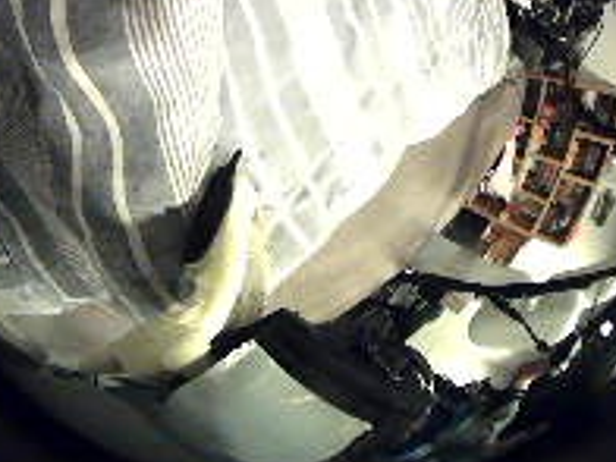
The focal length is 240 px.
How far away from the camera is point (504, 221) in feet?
7.205

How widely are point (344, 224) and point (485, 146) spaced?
1.202 feet

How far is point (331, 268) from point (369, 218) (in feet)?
0.183

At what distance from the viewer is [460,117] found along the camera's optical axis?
231mm

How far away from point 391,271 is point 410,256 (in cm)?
4.3

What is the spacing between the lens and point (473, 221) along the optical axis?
98.75 inches

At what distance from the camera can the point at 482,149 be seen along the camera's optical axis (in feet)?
1.206

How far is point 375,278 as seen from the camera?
330 mm

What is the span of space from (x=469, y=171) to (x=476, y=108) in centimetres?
13.7

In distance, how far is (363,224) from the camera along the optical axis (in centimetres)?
21.5

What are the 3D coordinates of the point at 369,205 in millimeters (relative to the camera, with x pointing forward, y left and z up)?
(202, -49, 18)

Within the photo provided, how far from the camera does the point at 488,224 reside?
7.755 ft

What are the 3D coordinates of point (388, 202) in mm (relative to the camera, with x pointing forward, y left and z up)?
(221, -71, 21)

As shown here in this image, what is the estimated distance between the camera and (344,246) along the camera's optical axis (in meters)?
0.219

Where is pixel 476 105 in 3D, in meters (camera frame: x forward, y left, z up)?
(0.250, -0.227, 0.132)

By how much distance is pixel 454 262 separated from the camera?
488 millimetres
